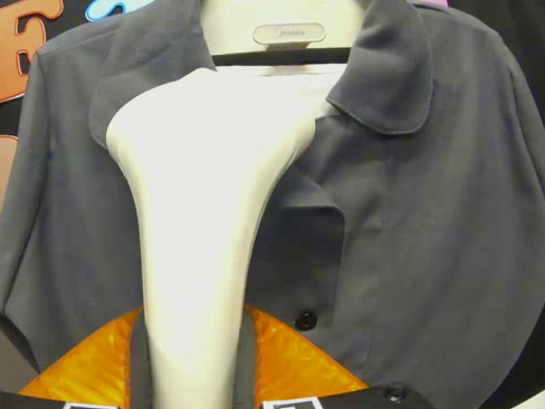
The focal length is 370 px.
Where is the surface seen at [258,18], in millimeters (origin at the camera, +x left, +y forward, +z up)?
(4, 229, 150)

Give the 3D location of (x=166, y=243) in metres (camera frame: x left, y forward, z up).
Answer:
(0.035, 0.121, -0.016)

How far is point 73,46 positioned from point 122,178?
0.409ft

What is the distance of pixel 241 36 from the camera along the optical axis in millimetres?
228

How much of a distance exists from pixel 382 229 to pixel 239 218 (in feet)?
0.45

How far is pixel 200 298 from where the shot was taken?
0.383 feet

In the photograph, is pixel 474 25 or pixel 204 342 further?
pixel 474 25

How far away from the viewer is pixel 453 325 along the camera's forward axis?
0.25 meters

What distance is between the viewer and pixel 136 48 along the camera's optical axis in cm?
21.0

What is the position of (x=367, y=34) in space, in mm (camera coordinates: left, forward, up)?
(-71, 218, 127)

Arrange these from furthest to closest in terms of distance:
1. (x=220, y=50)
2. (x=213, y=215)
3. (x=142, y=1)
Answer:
1. (x=142, y=1)
2. (x=220, y=50)
3. (x=213, y=215)

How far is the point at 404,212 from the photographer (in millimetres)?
237

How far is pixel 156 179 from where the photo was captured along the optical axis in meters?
0.12

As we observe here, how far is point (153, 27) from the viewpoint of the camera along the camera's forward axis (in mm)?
212

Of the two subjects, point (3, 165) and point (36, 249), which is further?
point (3, 165)

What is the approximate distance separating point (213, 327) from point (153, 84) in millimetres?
167

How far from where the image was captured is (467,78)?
0.785 ft

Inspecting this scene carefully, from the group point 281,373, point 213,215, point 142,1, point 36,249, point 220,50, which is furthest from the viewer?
point 142,1

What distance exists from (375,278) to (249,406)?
0.17m

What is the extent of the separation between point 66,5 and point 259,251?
0.95 m

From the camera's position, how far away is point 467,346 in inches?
10.06

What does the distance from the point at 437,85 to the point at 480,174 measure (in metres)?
0.08

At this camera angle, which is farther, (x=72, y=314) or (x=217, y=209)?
(x=72, y=314)
